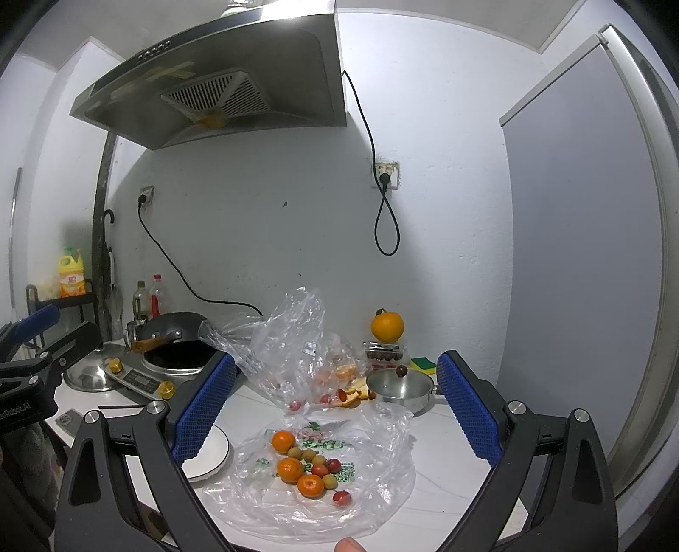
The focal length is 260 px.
Can you tell how far point (261, 444) is from the camera?
1: 62.8 cm 2: 40.8 cm
Answer:
2
In this picture, how far from the camera is point (245, 219)?
1: 154.5 cm 2: 86.6 cm
Answer:
2
For point (524, 254) and point (310, 99), which is farther from the camera?
1: point (524, 254) 2: point (310, 99)
Answer:
2
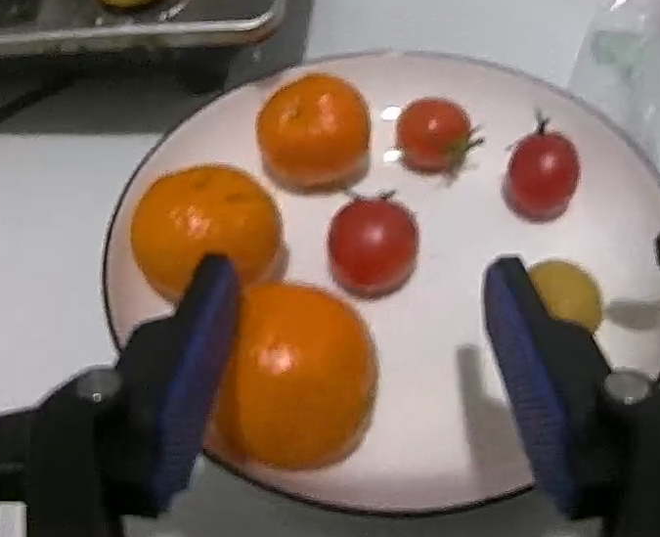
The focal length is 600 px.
Can you tell how far point (329, 105) is from the camera?
1: 33.3 cm 2: 11.5 cm 3: 6.8 cm 4: 19.6 cm
Answer:
4
In this picture, how far from the camera is point (9, 299)?
1: 12.8 cm 2: 31.2 cm 3: 20.0 cm 4: 48.8 cm
Answer:
3
For point (35, 389) and point (183, 136), which is farther from the camera?
1: point (35, 389) 2: point (183, 136)
Answer:
2
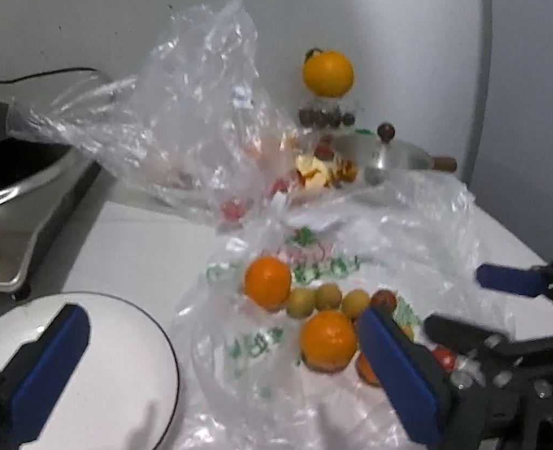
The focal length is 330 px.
Can you tell how far point (405, 66) is from the camera?
1: 70.7 cm 2: 144.9 cm
Answer:
1
In this picture, how far from the camera is point (131, 191)?
1: 93.2 cm 2: 47.5 cm
Answer:
2
For point (190, 352) and point (7, 125), which is farther from the camera?
1: point (7, 125) 2: point (190, 352)
Answer:
1
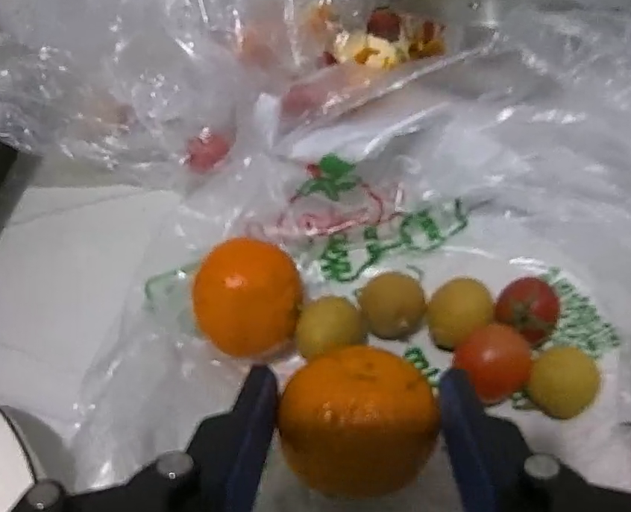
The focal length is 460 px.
Can you tell how far point (297, 481) is from the camera?
1: 13.9 cm 2: 9.8 cm
Answer:
1
In this picture, how far from the camera is point (423, 506)?
1: 7.0 cm 2: 22.3 cm 3: 12.5 cm
Answer:
3
For point (423, 56) and point (581, 373), which is farther from the camera?
1: point (581, 373) 2: point (423, 56)
Answer:
2
